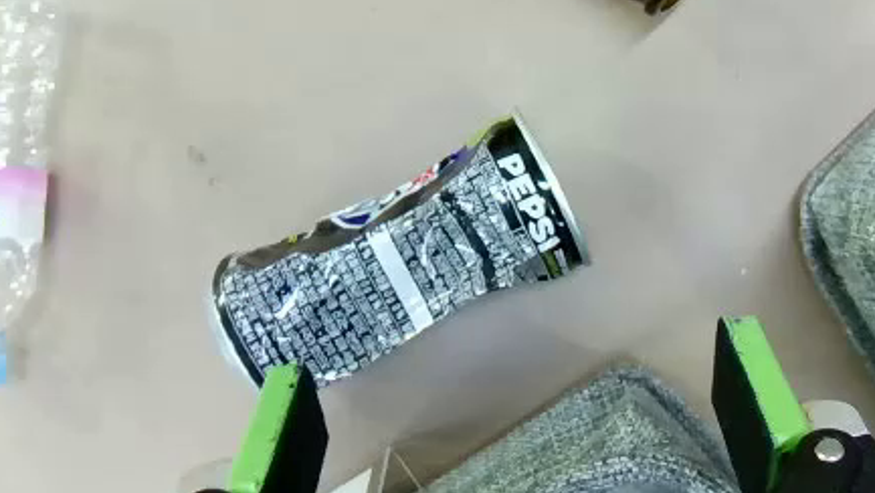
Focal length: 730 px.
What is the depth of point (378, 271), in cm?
20.1
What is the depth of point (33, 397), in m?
0.274
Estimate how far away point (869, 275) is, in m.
0.149
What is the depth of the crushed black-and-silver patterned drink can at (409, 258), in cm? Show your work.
Actual size: about 10.3 cm
Edges: (233, 347), (559, 184)
Size in the image = sqrt((559 - 233)^2 + (347 - 184)^2) = 364 px
Distance = focal length * actual size / size in the image = 730 * 10.3 / 364 = 20.7 cm
